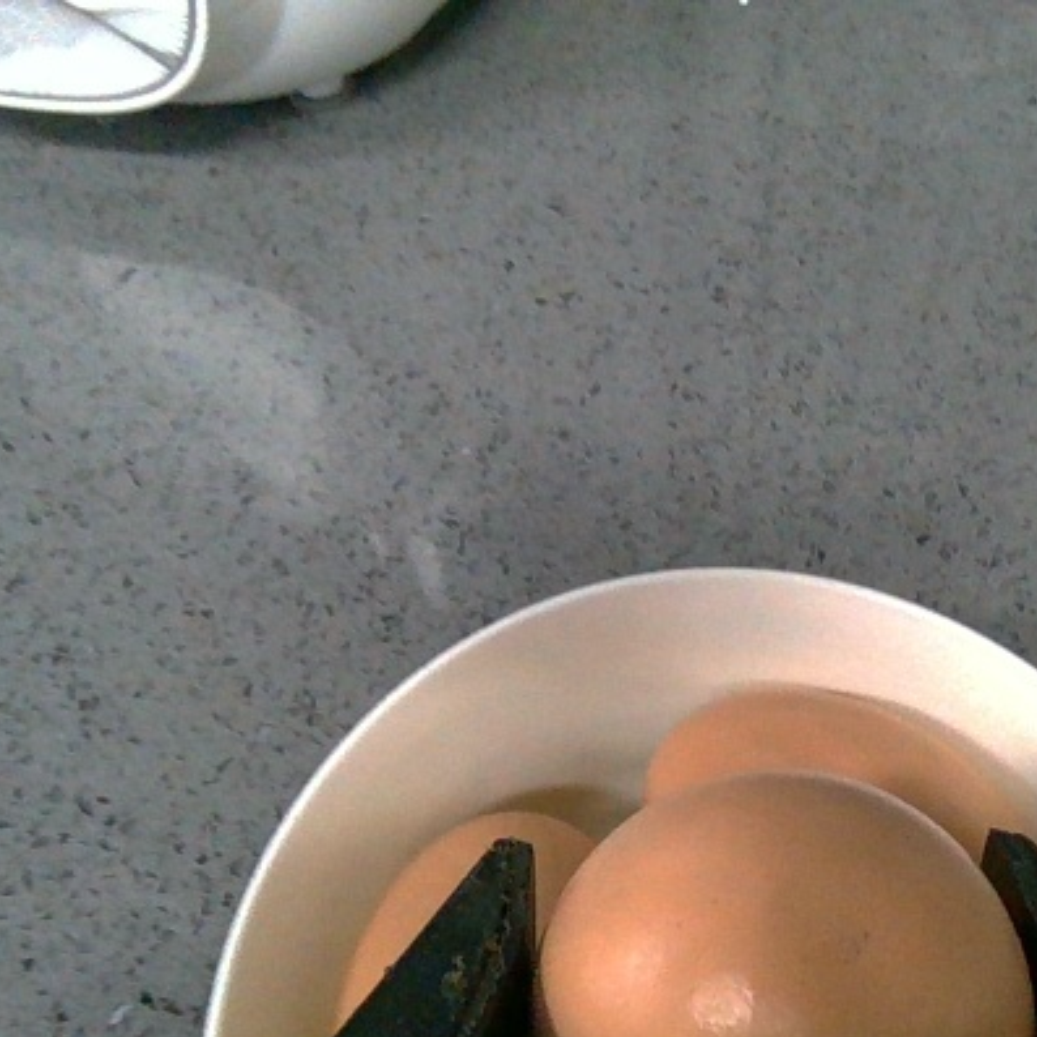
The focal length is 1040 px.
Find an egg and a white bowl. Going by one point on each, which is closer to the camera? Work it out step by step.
Egg: at (784, 1030), depth ≈ 7.4 cm
White bowl: at (552, 703), depth ≈ 14.2 cm
Compare the depths: 7.4 < 14.2
Answer: egg
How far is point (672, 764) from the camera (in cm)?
13.5
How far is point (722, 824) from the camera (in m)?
0.084
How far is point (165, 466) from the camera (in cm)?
21.8
